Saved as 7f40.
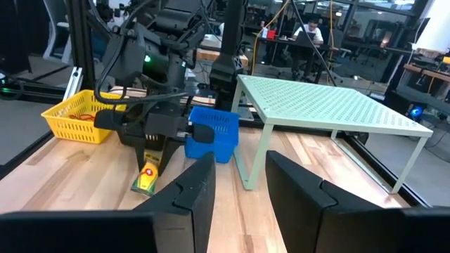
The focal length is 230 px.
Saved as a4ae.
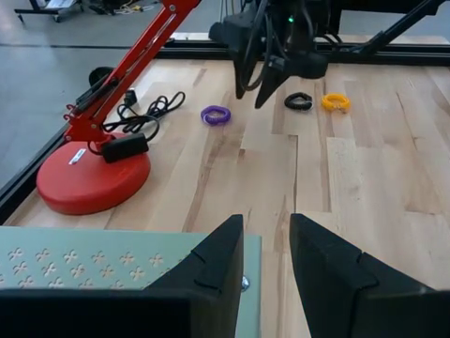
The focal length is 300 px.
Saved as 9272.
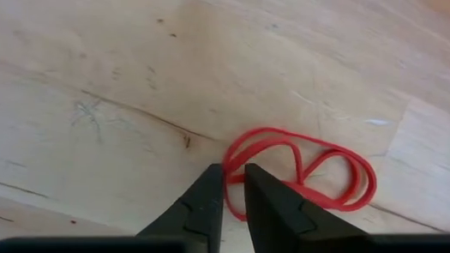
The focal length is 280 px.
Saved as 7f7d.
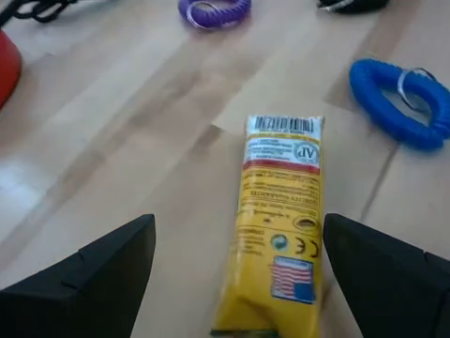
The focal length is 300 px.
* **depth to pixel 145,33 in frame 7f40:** 29.8 centimeters
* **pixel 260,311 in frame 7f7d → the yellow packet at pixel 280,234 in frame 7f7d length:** 2.6 centimeters
